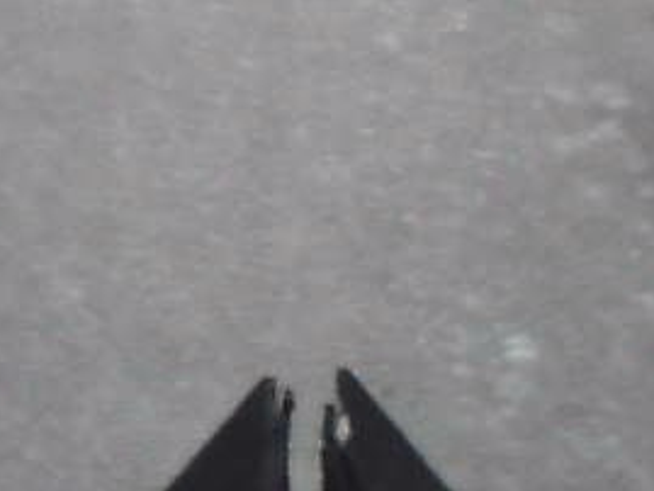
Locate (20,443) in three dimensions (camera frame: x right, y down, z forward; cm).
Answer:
(-6.7, 4.3, 24.7)

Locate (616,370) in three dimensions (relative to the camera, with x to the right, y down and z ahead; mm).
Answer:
(78, 33, 303)

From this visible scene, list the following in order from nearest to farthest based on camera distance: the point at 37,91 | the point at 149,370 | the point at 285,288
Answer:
the point at 149,370
the point at 285,288
the point at 37,91

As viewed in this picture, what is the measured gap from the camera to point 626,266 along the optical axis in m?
0.338

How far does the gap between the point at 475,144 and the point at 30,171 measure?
14.8 centimetres

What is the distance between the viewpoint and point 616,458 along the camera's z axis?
0.915 ft

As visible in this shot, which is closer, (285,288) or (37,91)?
(285,288)

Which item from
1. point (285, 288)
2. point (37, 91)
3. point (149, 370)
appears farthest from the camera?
point (37, 91)

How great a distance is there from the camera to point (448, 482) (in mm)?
263

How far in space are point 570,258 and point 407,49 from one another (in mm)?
118

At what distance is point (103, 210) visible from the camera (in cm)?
31.0

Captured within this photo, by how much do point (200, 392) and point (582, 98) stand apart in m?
0.209

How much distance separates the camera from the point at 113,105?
35.0 cm

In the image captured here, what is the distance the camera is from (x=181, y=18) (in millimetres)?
398

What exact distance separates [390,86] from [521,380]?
138mm

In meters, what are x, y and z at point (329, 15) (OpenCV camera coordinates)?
(0.001, -0.089, 0.422)

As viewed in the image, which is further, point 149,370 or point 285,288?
point 285,288

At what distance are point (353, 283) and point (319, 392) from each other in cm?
4.3

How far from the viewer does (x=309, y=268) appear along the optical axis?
31.0cm

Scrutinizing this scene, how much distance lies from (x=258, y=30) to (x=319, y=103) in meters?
0.048

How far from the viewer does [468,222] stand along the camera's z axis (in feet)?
1.115

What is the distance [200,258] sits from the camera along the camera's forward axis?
0.303 metres
